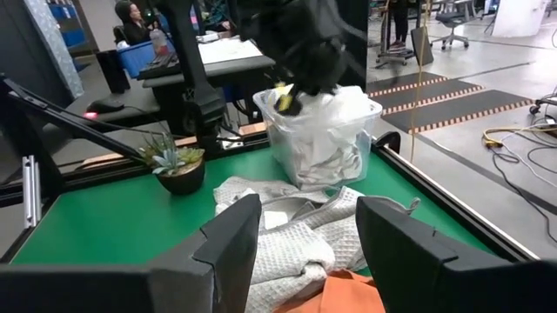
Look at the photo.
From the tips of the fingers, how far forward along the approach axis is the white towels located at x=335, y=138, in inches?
It's 14.5in.
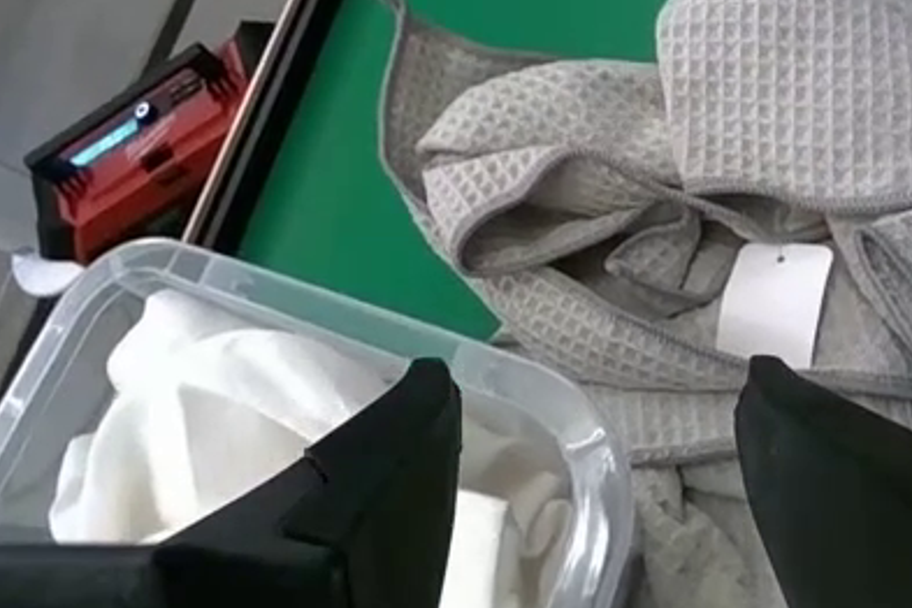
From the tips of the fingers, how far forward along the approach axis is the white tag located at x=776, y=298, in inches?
It's 6.3in.
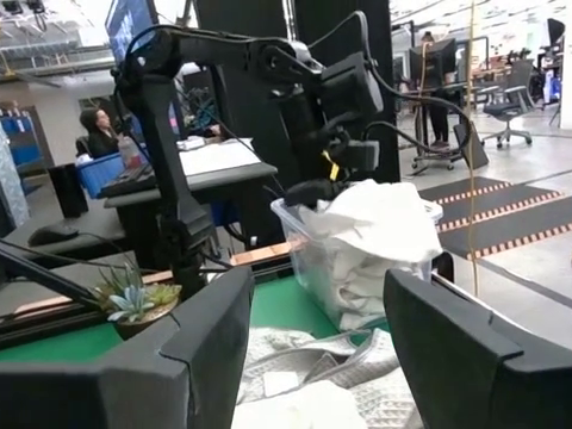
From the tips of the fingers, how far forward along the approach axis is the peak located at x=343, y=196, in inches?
It's 14.7in.
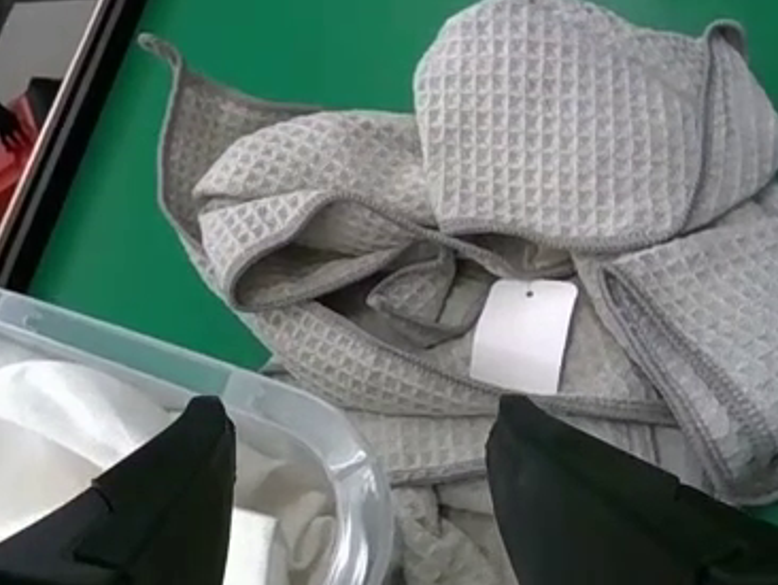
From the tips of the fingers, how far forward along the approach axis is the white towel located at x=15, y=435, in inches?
It's 2.7in.
